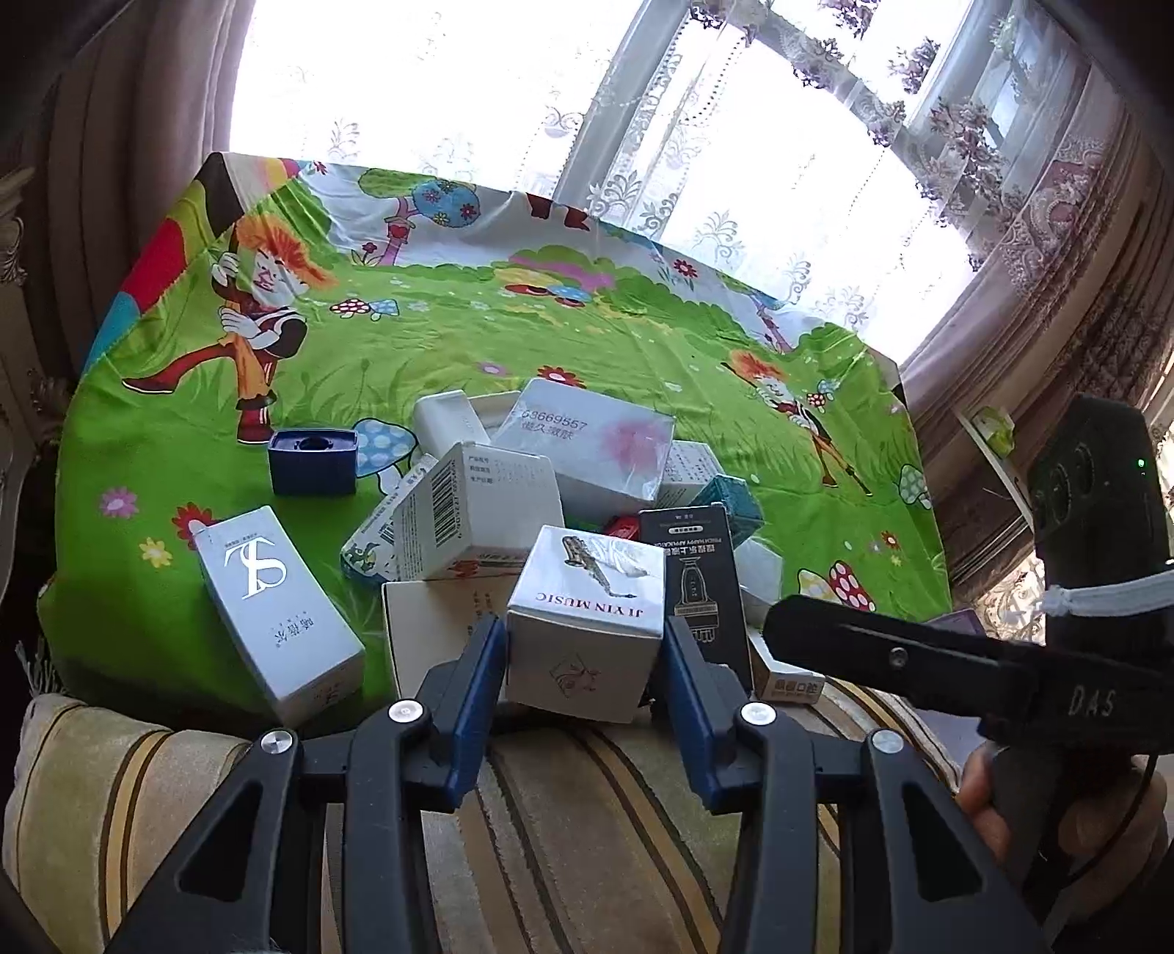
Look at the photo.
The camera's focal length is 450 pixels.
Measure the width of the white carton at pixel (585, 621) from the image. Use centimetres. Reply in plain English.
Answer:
The real-world width of the white carton at pixel (585, 621) is close to 3.8 centimetres.
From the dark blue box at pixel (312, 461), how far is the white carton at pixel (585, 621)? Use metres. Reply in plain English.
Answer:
The white carton at pixel (585, 621) lies at a distance from the dark blue box at pixel (312, 461) of about 0.171 metres.
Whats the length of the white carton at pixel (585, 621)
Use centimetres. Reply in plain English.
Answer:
The longest measurement of the white carton at pixel (585, 621) is around 5.4 centimetres.
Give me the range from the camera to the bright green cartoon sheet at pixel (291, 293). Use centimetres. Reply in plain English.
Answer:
Seen from the camera, the bright green cartoon sheet at pixel (291, 293) lies at a depth of 31.3 centimetres.
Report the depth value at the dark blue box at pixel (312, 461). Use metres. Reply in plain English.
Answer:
Relative to the camera, the dark blue box at pixel (312, 461) sits at a depth of 0.199 metres.
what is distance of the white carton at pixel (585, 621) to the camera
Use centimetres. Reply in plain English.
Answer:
In this image, the depth of the white carton at pixel (585, 621) is roughly 10.8 centimetres.
